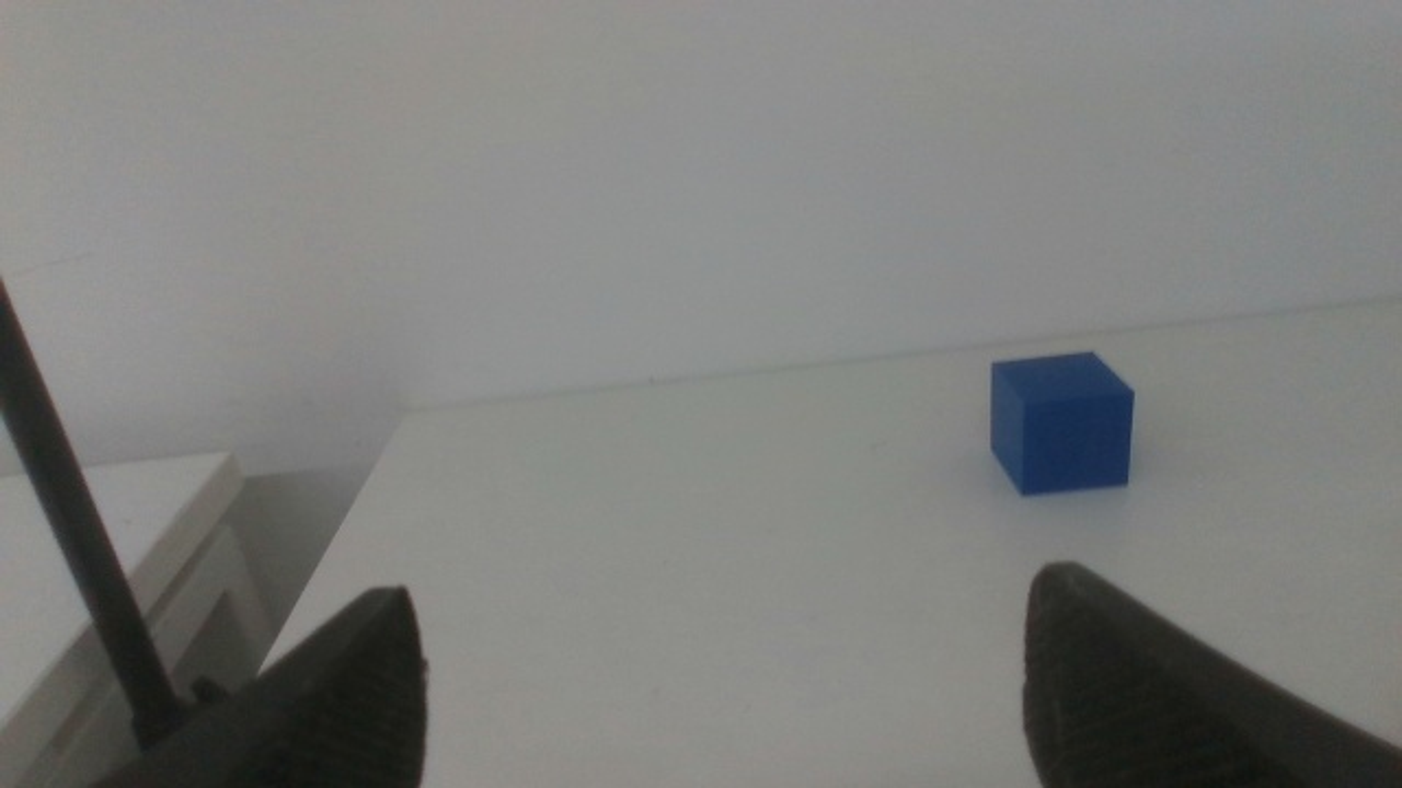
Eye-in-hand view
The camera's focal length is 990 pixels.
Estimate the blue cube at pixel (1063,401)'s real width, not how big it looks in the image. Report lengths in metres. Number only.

0.066

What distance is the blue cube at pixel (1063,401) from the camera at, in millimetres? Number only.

458

